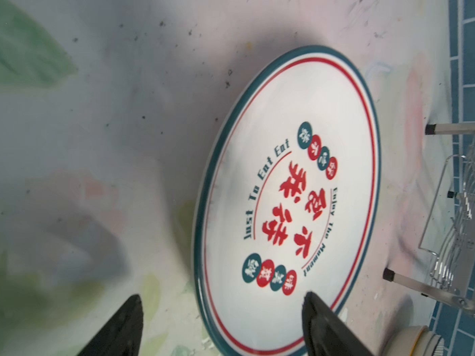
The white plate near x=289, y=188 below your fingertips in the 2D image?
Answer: No.
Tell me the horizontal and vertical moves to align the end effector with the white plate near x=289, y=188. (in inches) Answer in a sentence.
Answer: Jog 1.9in right and 0.1in up.
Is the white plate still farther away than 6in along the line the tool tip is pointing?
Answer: No.
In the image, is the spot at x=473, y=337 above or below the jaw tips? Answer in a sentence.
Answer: The spot at x=473, y=337 appears below the jaw tips in the image.
